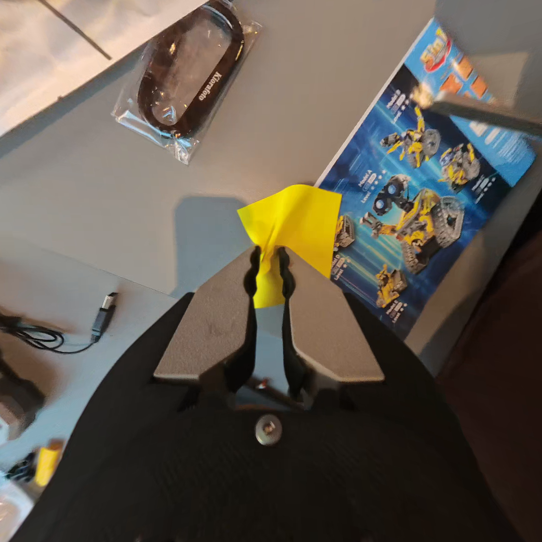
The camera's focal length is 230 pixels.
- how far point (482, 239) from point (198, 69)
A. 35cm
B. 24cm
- B. 24cm
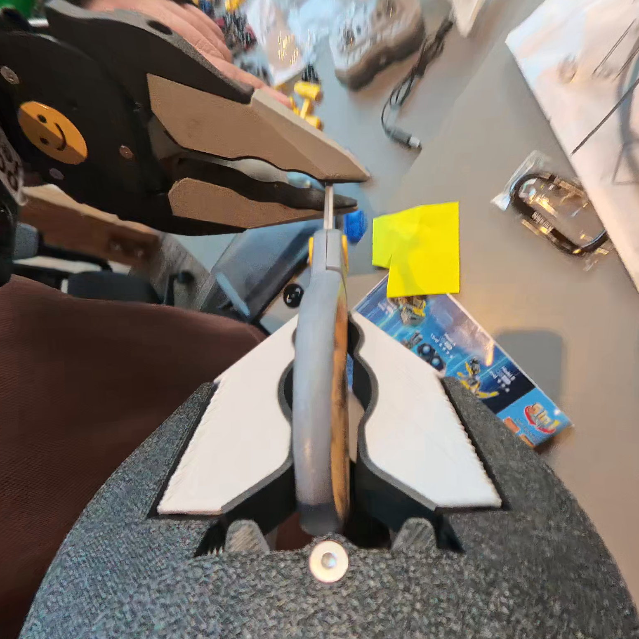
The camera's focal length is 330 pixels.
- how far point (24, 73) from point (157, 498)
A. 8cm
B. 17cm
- B. 17cm
